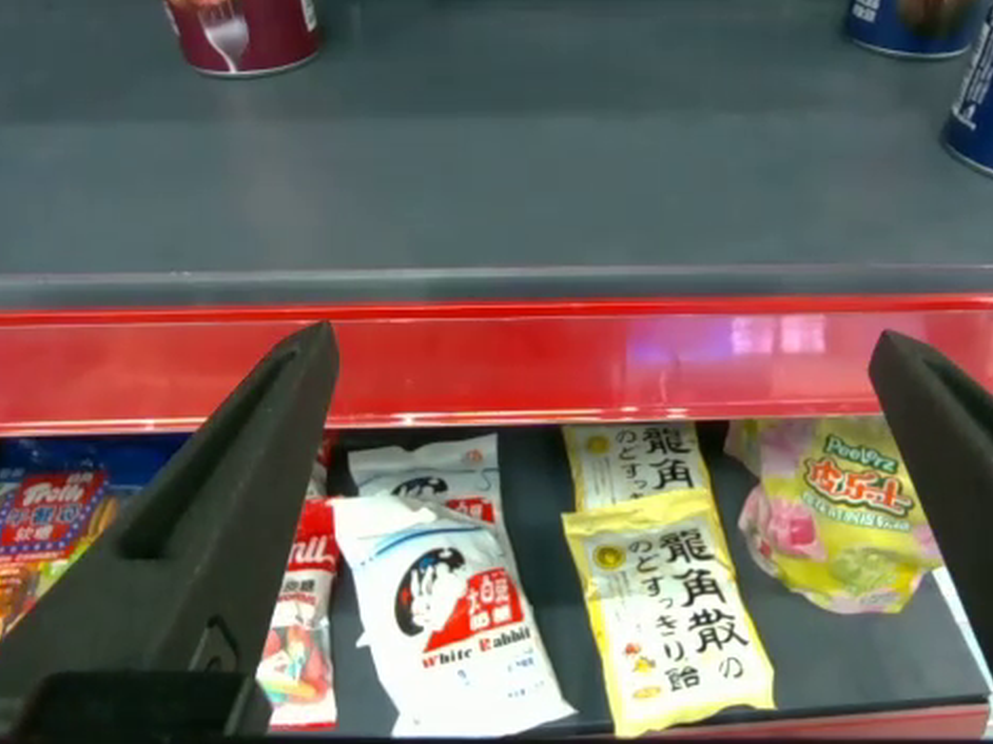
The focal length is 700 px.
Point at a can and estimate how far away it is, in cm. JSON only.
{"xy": [247, 30], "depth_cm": 28.0}
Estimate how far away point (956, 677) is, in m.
0.48
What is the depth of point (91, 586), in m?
0.07
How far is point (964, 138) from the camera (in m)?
0.24
